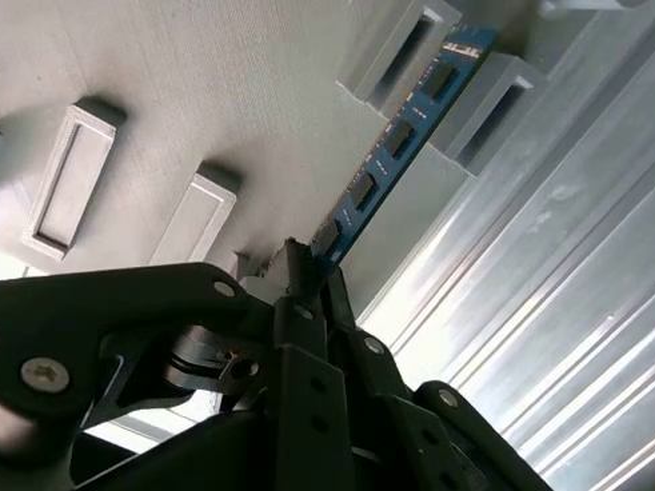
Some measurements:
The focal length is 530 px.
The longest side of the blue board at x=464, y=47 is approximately 2.9 in.
